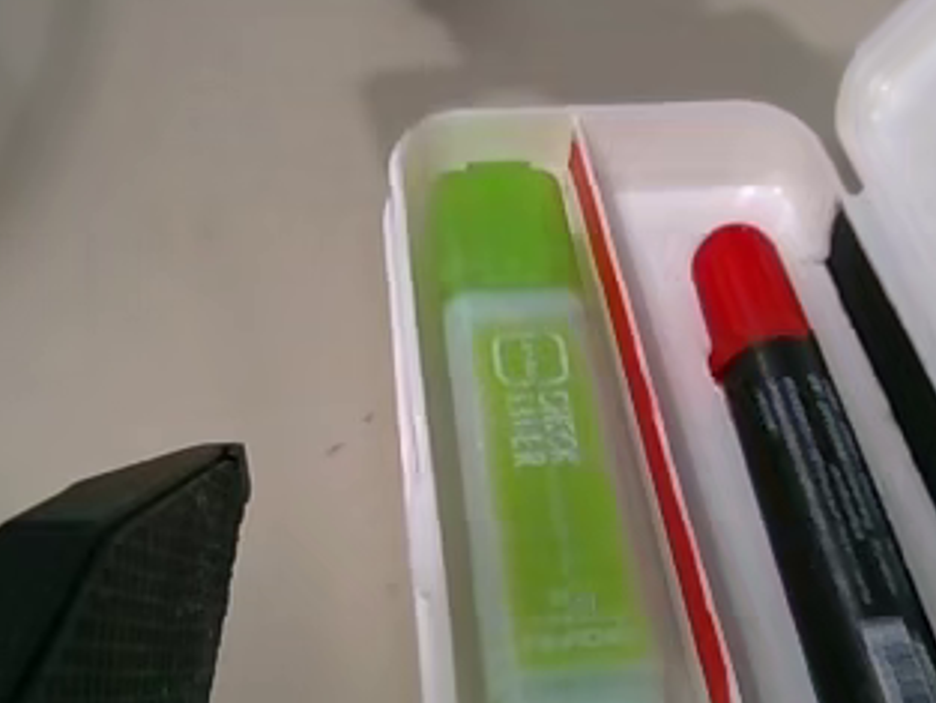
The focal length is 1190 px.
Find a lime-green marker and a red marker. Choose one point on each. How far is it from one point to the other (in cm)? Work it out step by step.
Lime-green marker: pixel (548, 453), depth: about 19.2 cm
Red marker: pixel (838, 572), depth: about 17.6 cm
Difference in the image plane: about 4.7 cm
Depth difference = 19.2 - 17.6 = 1.6 cm
Distance = sqrt(difference in the image plane^2 + depth difference^2) = sqrt(4.7^2 + 1.6^2) = 5.0 cm
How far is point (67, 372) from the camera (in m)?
0.21
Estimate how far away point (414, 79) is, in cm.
27.9
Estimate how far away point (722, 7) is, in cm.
30.6
